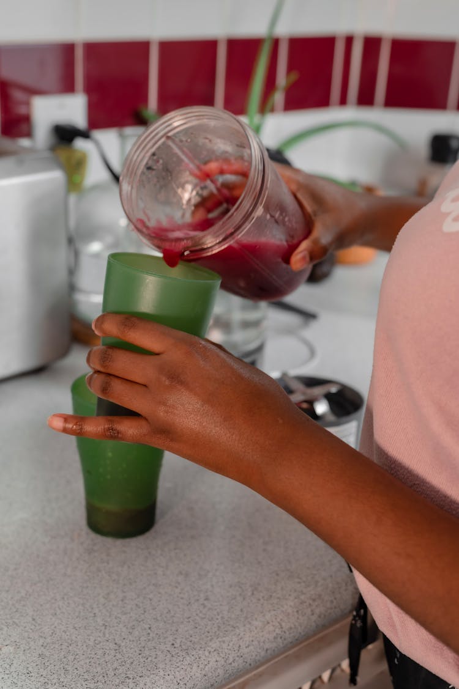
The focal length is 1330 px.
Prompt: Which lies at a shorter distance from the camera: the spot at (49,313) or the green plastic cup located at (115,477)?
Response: the green plastic cup located at (115,477)

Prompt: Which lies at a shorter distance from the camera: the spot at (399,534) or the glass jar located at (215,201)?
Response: the spot at (399,534)

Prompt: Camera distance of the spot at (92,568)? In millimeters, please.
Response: approx. 939 millimeters

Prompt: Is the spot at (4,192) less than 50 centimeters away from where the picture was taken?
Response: no

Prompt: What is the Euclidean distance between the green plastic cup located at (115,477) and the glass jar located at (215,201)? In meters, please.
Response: approx. 0.234 meters

